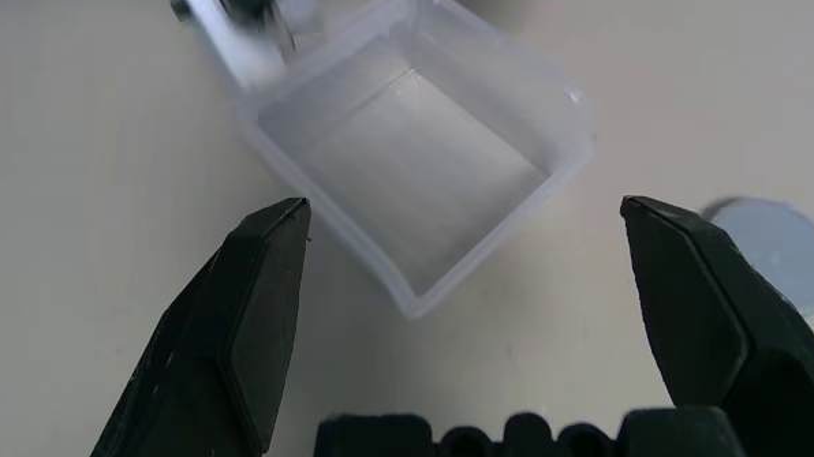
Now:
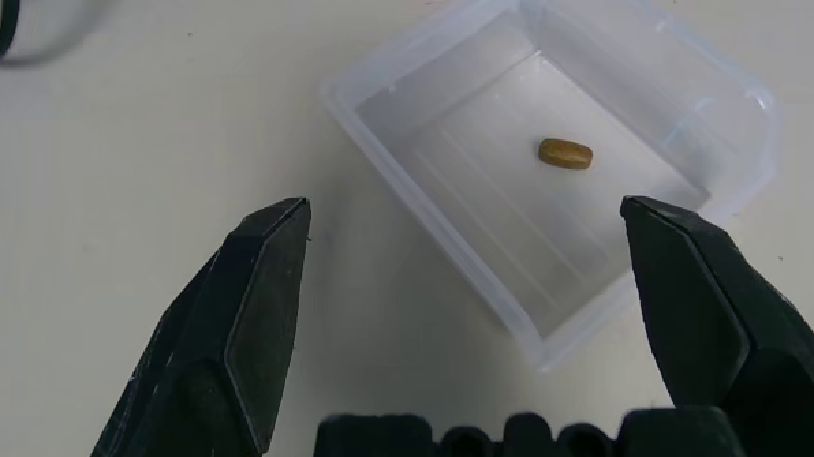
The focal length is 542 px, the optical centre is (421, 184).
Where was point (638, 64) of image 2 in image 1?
[491, 75]
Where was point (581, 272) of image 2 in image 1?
[452, 243]
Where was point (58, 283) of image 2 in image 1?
out of view
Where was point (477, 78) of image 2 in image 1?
[360, 92]
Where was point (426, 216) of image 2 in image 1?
[322, 209]
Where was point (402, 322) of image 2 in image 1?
[306, 299]
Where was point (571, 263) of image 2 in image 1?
[444, 238]
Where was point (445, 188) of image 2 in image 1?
[337, 185]
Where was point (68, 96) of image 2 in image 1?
out of view
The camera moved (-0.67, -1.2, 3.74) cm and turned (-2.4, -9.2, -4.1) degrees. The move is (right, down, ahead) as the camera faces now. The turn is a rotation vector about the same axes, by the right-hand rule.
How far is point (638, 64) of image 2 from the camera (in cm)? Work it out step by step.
In image 1: (491, 75)
Lens distortion: small
Without the rotation = (491, 75) rotated by (2.4, 9.2, 4.1) degrees = (592, 56)
Parallax in x = 592 - 638 = -46 px
Pixels from centre = 592 - 421 = 171 px
Depth = (focal length * move right - pixels from centre * move ahead) / parallax = (542 * (-0.67) - 171 * 3.74) / (-46) = (-363.14 - 639.54) / (-46) = -1002.68 / (-46) = 21.8 cm
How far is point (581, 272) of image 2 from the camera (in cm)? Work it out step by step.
In image 1: (452, 243)
Lens distortion: small
Without the rotation = (452, 243) rotated by (2.4, 9.2, 4.1) degrees = (537, 226)
Parallax in y = 226 - 272 = -46 px
Pixels from centre = 226 - 184 = 42 px
Depth = (focal length * move down - pixels from centre * move ahead) / parallax = (542 * (-1.2) - 42 * 3.74) / (-46) = (-650.4 - 157.08) / (-46) = -807.48 / (-46) = 17.6 cm
